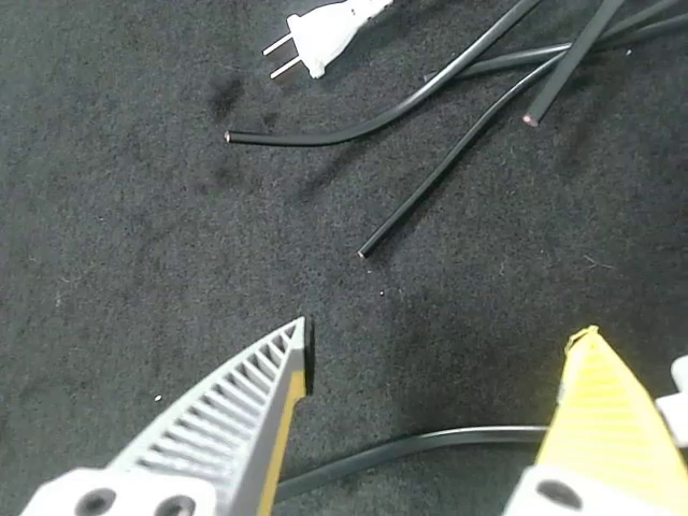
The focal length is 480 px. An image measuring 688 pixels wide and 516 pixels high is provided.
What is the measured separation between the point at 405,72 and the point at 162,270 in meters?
0.151

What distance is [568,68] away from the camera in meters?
0.177

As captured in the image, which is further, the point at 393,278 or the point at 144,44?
the point at 144,44

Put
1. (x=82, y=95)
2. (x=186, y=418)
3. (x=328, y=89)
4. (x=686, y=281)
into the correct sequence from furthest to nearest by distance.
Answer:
(x=82, y=95) > (x=328, y=89) > (x=686, y=281) > (x=186, y=418)

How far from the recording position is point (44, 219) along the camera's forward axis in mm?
289

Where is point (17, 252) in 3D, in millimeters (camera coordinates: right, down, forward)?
(-195, -5, 291)

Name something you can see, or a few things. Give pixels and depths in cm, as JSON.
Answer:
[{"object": "loose plug", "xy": [323, 33], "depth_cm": 23.4}]

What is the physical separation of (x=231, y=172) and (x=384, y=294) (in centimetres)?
10.3

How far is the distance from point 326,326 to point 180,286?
3.09 inches

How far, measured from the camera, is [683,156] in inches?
6.63

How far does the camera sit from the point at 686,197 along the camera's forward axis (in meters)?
0.163

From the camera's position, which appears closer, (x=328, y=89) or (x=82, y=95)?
(x=328, y=89)

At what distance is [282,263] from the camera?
22.1 centimetres

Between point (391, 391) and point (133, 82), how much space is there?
240 millimetres

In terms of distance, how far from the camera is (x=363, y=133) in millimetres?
222

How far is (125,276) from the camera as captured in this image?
0.251 metres

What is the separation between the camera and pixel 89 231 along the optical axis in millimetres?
271

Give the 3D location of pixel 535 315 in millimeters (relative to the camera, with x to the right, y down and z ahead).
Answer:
(69, 20, 176)
